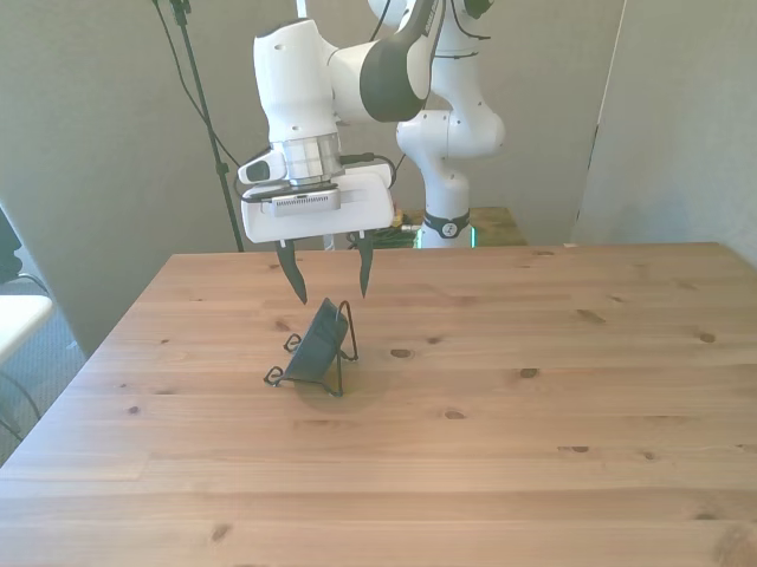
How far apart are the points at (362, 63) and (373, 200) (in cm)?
16.2
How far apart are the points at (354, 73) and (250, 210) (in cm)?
21.6
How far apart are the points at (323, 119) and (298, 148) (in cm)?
4.6
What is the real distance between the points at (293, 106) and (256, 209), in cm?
14.4
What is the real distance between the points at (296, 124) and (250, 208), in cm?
12.9
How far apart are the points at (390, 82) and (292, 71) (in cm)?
11.2
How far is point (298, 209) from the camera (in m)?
0.60
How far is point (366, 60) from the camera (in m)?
0.55
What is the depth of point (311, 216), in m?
0.61
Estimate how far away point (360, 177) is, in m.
0.58
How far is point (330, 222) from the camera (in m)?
0.61
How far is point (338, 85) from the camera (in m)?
0.57
